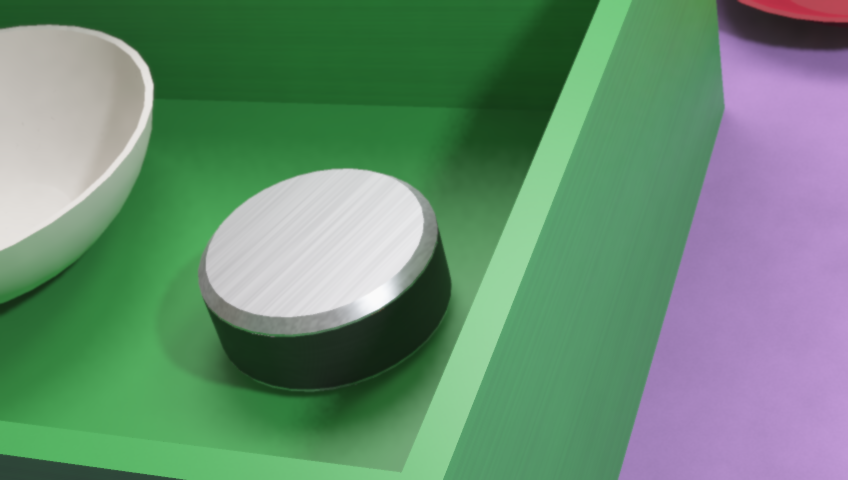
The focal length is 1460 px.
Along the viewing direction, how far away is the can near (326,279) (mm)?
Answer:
The depth is 486 millimeters.
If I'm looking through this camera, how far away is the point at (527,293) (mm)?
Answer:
About 348 millimeters.
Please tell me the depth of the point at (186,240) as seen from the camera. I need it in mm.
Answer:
I'd estimate 576 millimeters.
